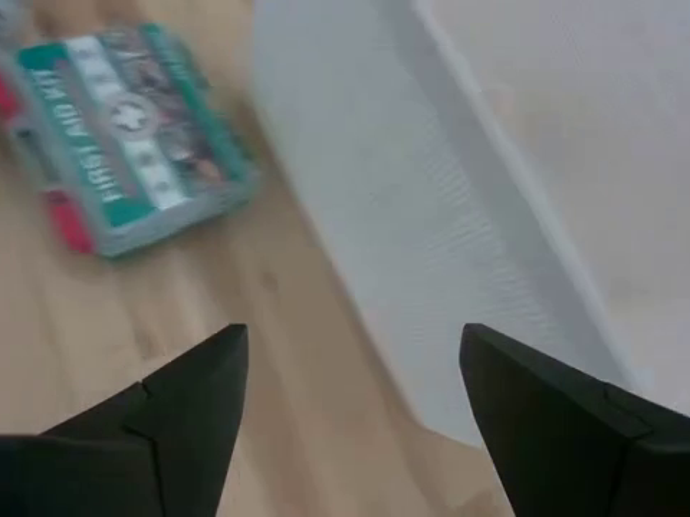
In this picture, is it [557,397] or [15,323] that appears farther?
[15,323]

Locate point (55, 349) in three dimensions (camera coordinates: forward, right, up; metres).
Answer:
(0.276, -0.181, -0.057)

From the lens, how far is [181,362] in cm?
8.0

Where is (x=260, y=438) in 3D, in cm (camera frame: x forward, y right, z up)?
(31.9, -5.9, -12.5)

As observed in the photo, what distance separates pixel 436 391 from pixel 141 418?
289 millimetres

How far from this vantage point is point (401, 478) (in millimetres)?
358

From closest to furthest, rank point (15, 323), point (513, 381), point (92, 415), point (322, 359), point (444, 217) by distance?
1. point (92, 415)
2. point (513, 381)
3. point (444, 217)
4. point (15, 323)
5. point (322, 359)

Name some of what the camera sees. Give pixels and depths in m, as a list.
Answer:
- white tub (423, 229): 0.252 m
- green-and-red box (121, 138): 0.285 m

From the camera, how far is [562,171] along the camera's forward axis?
475 millimetres

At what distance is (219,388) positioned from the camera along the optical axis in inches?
3.16

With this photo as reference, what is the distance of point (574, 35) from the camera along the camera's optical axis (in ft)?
1.381

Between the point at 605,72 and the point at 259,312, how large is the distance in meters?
0.355

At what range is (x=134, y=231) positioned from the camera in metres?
0.278

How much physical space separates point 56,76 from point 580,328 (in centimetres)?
32.0

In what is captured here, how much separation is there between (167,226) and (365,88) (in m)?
0.152

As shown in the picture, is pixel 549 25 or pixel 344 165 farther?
pixel 549 25

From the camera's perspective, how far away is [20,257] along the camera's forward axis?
28.1 cm

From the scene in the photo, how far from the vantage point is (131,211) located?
0.275 m
